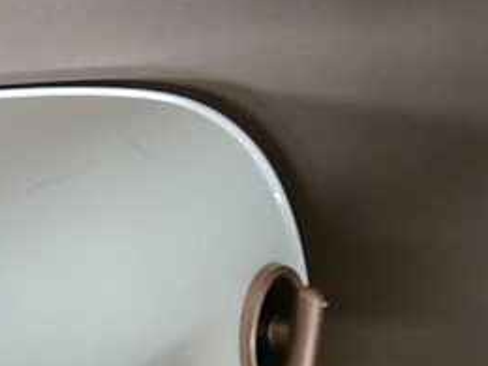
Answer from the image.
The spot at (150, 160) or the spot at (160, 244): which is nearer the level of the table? The spot at (150, 160).
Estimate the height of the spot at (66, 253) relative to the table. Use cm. 9.8 cm.
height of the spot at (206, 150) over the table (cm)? 3.4 cm.
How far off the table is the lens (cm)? 20.6 cm.
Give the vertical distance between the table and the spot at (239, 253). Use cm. 4.8 cm.
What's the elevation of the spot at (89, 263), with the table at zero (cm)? 9.5 cm.
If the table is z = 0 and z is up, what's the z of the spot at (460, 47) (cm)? 0.0 cm.
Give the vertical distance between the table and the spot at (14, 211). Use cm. 9.7 cm.
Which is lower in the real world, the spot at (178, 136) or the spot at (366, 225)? The spot at (366, 225).
